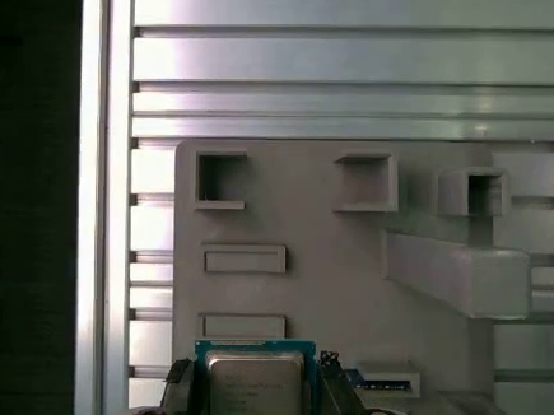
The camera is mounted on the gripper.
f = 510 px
So how far away from us is the surface at column 28, row 204 in this picture, in millimetres? A rough figure will do. Answer in JSON.
Answer:
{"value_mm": 1174}
So how far away from us is the surface at column 121, row 387 in this picture, in millimetres? A rough figure will do. Answer in JSON.
Answer:
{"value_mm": 348}
So how far away from us is the surface at column 499, row 0 in this picture, in millimetres? A rough figure will do. Answer in JSON.
Answer:
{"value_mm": 366}
So how far away from us is the surface at column 460, row 192 in this picture, in millimetres? A rough figure will do. Answer in JSON.
Answer:
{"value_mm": 319}
So how far away from us is the surface at column 121, row 200 in this picture, in millimetres? A rough figure will do. Answer in JSON.
Answer:
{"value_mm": 344}
